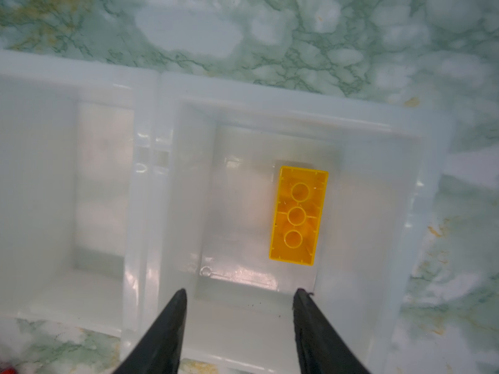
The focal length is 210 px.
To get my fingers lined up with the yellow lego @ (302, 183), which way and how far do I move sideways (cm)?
Right: 4 centimeters.
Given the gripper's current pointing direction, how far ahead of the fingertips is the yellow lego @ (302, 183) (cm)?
6 centimeters.
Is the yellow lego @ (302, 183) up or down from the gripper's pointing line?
Up.
